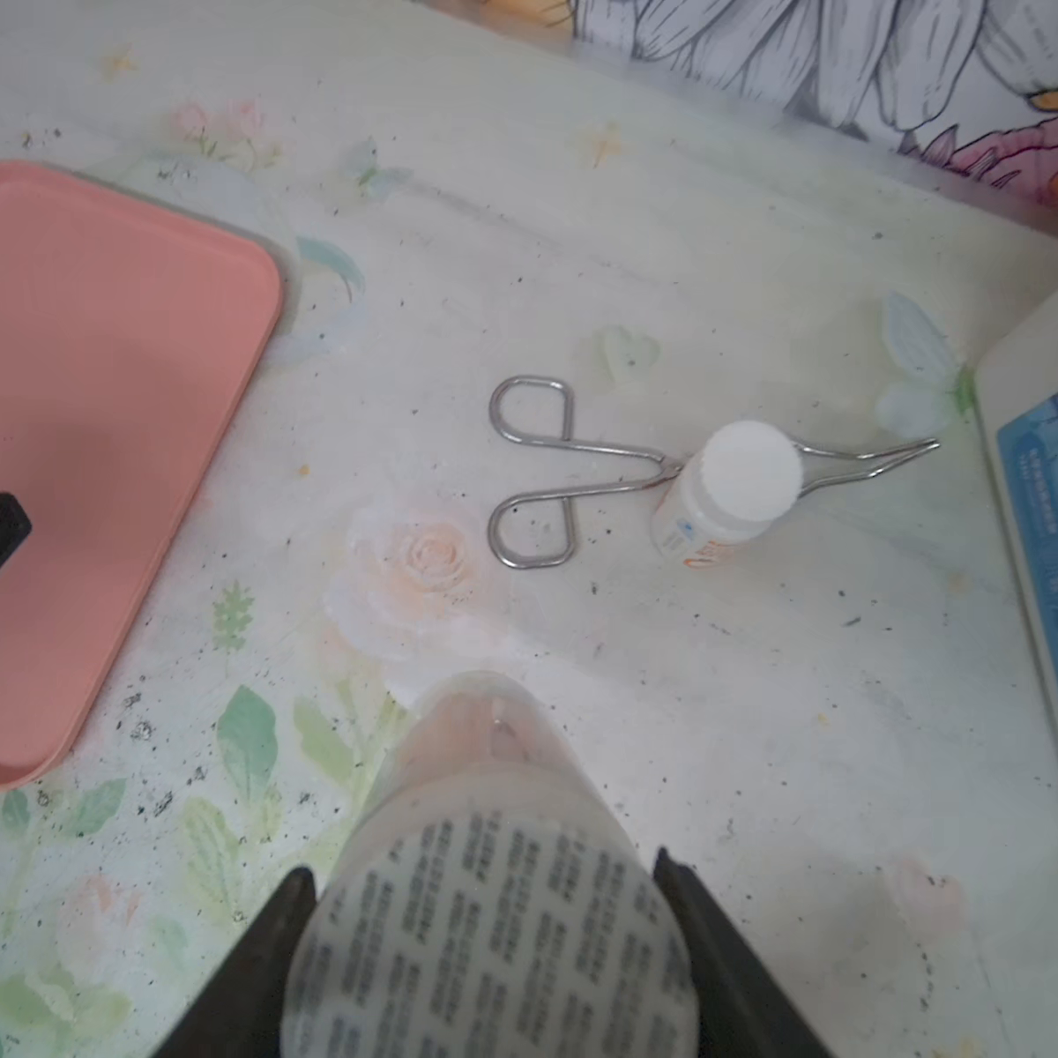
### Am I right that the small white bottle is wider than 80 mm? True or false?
false

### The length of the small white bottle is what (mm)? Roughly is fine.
80 mm

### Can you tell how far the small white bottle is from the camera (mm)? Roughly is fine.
243 mm

